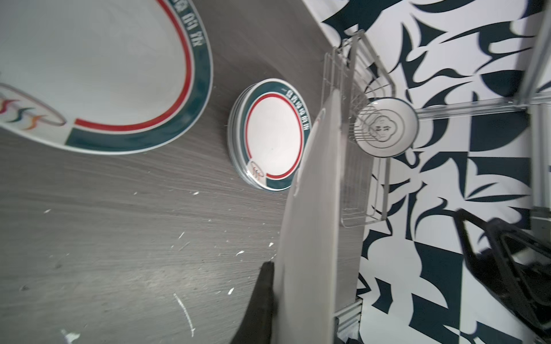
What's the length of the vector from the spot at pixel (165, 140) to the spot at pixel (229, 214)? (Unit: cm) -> 16.2
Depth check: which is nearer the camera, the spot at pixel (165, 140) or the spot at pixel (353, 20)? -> spot at pixel (165, 140)
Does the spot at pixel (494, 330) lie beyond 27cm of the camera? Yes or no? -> Yes
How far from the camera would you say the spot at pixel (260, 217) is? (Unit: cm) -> 37.9
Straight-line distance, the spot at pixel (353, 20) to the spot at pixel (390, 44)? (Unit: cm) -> 13.6
